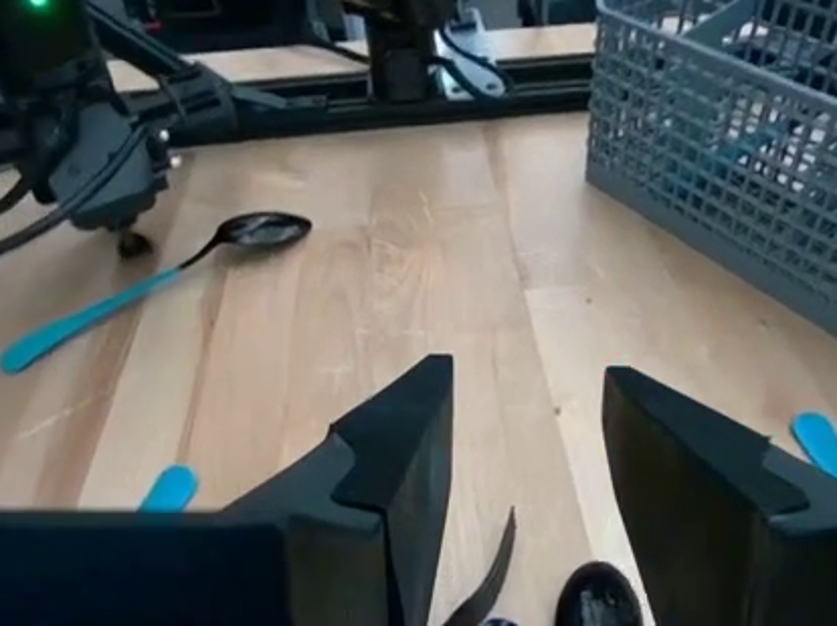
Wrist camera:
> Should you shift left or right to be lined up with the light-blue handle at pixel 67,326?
Going by the photo, left.
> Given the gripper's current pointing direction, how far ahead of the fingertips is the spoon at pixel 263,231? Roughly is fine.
32 cm more.
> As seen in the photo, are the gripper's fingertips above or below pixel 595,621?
The gripper's fingertips appear above pixel 595,621 in the photo.
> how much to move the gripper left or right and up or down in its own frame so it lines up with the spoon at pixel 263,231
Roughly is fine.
It's 15 cm left and 7 cm down.
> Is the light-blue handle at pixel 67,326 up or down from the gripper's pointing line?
It's down.
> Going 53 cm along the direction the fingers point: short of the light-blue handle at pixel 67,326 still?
no
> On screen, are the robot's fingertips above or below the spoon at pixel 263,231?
In the shot, the robot's fingertips are below the spoon at pixel 263,231.
